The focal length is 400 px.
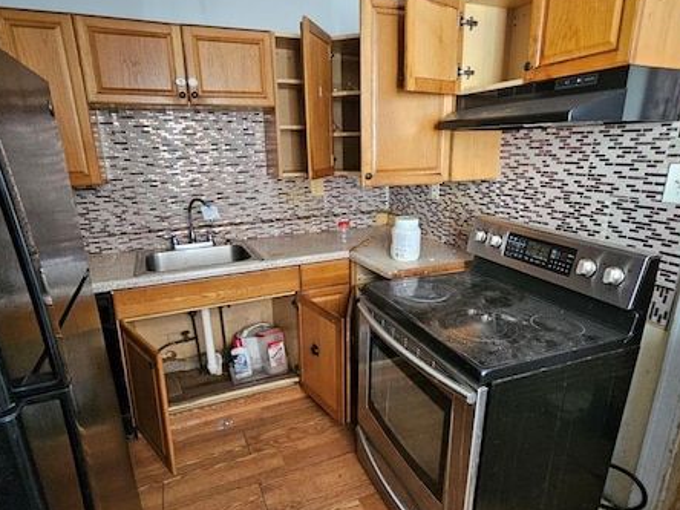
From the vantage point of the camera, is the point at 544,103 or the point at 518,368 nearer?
the point at 518,368

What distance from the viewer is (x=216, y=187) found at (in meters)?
2.40

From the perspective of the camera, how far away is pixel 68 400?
2.23 ft

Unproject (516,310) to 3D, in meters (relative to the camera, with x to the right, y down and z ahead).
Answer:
(0.64, 0.20, 1.46)

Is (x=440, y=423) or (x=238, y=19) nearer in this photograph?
(x=440, y=423)

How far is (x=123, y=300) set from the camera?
1.83 m

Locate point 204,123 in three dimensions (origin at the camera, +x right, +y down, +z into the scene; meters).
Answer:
(-0.76, -0.73, 2.29)

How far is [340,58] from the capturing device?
2394 mm

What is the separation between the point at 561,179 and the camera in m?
1.64

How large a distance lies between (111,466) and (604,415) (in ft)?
4.76

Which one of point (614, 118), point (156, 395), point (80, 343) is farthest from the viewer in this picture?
point (156, 395)

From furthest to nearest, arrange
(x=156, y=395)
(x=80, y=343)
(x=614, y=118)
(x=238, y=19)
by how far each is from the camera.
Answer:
1. (x=238, y=19)
2. (x=156, y=395)
3. (x=614, y=118)
4. (x=80, y=343)

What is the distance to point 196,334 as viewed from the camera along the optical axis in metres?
2.56

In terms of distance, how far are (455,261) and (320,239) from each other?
2.88ft

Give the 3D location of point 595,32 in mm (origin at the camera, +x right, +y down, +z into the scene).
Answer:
(753, -653, 1238)

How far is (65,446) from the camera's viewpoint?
0.69 metres

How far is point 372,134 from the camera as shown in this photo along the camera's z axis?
182cm

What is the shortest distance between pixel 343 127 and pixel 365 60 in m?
0.78

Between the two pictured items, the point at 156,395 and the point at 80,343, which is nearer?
the point at 80,343

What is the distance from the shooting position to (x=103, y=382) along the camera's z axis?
1154 mm

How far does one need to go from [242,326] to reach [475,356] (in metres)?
1.86

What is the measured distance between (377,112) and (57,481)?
5.44ft

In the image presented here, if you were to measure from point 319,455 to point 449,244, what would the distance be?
1309 millimetres
